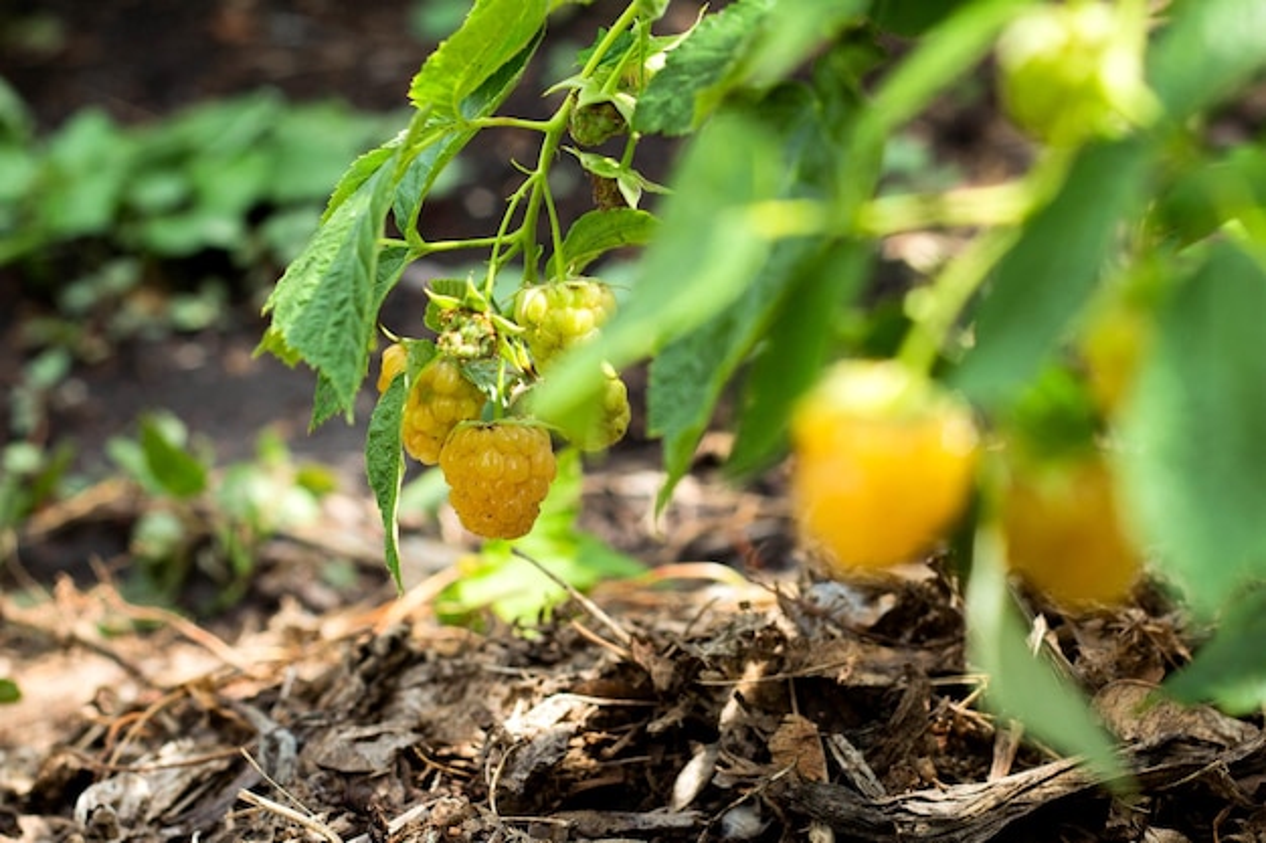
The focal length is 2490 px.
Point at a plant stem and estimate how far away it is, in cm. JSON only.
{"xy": [975, 263], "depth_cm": 27.2}
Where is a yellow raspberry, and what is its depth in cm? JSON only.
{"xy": [880, 463], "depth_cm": 26.7}
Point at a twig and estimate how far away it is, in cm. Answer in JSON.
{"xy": [581, 601], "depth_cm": 52.4}
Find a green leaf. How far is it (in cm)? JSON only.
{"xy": [686, 257], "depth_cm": 26.6}
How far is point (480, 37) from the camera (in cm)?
39.7
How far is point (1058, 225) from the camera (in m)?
0.266
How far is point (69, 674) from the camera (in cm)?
71.0
